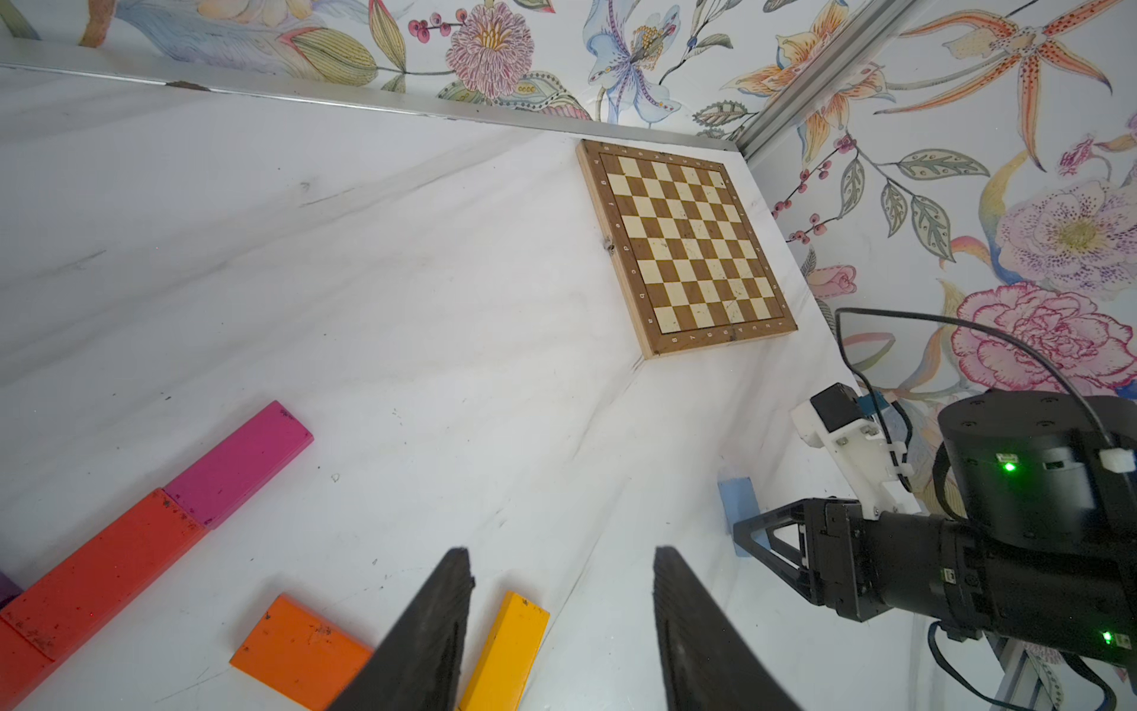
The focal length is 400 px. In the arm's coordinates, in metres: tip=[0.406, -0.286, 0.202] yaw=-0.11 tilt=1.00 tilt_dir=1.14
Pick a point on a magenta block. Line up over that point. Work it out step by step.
Magenta block: at (254, 452)
Spot straight below the gripper: (430, 562)
Gap right in the image ≈ -0.102 m
Gap up in the image ≈ 0.050 m
Image right, in the arm's axes = (cos(yaw), sin(yaw)) = (cos(-0.11), sin(-0.11)) = (0.994, -0.110)
Image up, in the arm's axes = (-sin(yaw), cos(yaw)) = (0.110, 0.994)
Move = gap right × image right + gap up × image up = -0.102 × (0.994, -0.110) + 0.050 × (0.110, 0.994) = (-0.096, 0.061) m
New position = tip + move = (0.406, -0.286) + (-0.096, 0.061) = (0.310, -0.225) m
Distance to move = √((-0.096)² + 0.061²) = 0.114 m
Lined up already (within 0.02 m)? 0.114 ≥ 0.02, so no
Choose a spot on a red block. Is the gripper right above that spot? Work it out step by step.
Red block: at (151, 549)
Spot straight below the gripper: (430, 562)
Gap right in the image ≈ -0.130 m
Gap up in the image ≈ 0.006 m
Image right, in the arm's axes = (cos(yaw), sin(yaw)) = (cos(-0.11), sin(-0.11)) = (0.994, -0.110)
Image up, in the arm's axes = (-sin(yaw), cos(yaw)) = (0.110, 0.994)
Move = gap right × image right + gap up × image up = -0.130 × (0.994, -0.110) + 0.006 × (0.110, 0.994) = (-0.129, 0.020) m
New position = tip + move = (0.406, -0.286) + (-0.129, 0.020) = (0.277, -0.266) m
Distance to move = √((-0.129)² + 0.020²) = 0.131 m
Lined up (within 0.02 m)? 0.131 ≥ 0.02, so no
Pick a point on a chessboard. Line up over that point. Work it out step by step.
Chessboard: at (693, 270)
Spot straight below the gripper: (430, 562)
Gap right in the image ≈ 0.240 m
Gap up in the image ≈ 0.267 m
Image right, in the arm's axes = (cos(yaw), sin(yaw)) = (cos(-0.11), sin(-0.11)) = (0.994, -0.110)
Image up, in the arm's axes = (-sin(yaw), cos(yaw)) = (0.110, 0.994)
Move = gap right × image right + gap up × image up = 0.240 × (0.994, -0.110) + 0.267 × (0.110, 0.994) = (0.268, 0.239) m
New position = tip + move = (0.406, -0.286) + (0.268, 0.239) = (0.674, -0.047) m
Distance to move = √(0.268² + 0.239²) = 0.359 m
Lined up already (within 0.02 m)? 0.359 ≥ 0.02, so no
